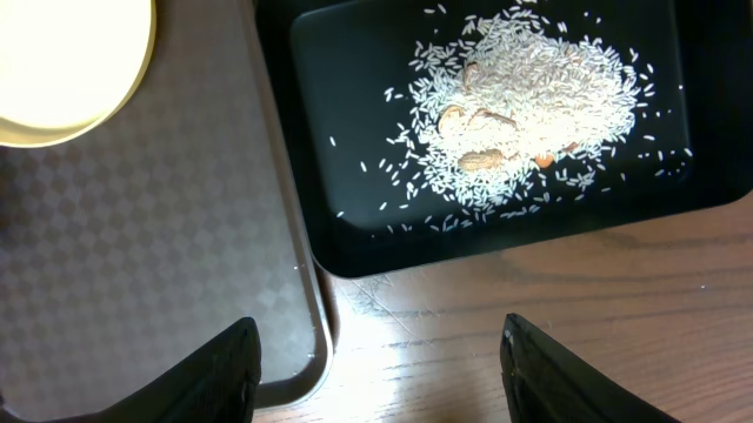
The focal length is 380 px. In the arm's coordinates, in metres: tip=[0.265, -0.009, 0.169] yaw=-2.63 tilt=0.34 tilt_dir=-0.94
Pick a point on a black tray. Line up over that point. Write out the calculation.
Black tray: at (338, 45)
Going straight down, the gripper lands at: (384, 234)
Gap right in the picture ≈ -0.033 m
Gap up in the picture ≈ 0.130 m
Picture right, in the arm's axes = (cos(yaw), sin(yaw)) = (cos(-2.63), sin(-2.63)) = (-0.872, -0.490)
Picture up, in the arm's axes = (-sin(yaw), cos(yaw)) = (0.490, -0.872)
Move = gap right * picture right + gap up * picture up = -0.033 * (-0.872, -0.490) + 0.130 * (0.490, -0.872) = (0.092, -0.097) m
New position = tip + move = (0.265, -0.009) + (0.092, -0.097) = (0.357, -0.106) m
Length of the move = sqrt(0.092^2 + (-0.097)^2) = 0.134 m
Lined up already (within 0.02 m)? 0.134 >= 0.02, so no
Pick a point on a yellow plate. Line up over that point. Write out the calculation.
Yellow plate: at (77, 42)
Going straight down, the gripper lands at: (384, 234)
Gap right in the picture ≈ -0.216 m
Gap up in the picture ≈ 0.133 m
Picture right, in the arm's axes = (cos(yaw), sin(yaw)) = (cos(-2.63), sin(-2.63)) = (-0.872, -0.490)
Picture up, in the arm's axes = (-sin(yaw), cos(yaw)) = (0.490, -0.872)
Move = gap right * picture right + gap up * picture up = -0.216 * (-0.872, -0.490) + 0.133 * (0.490, -0.872) = (0.254, -0.010) m
New position = tip + move = (0.265, -0.009) + (0.254, -0.010) = (0.519, -0.019) m
Length of the move = sqrt(0.254^2 + (-0.010)^2) = 0.254 m
Lined up already (within 0.02 m)? 0.254 >= 0.02, so no
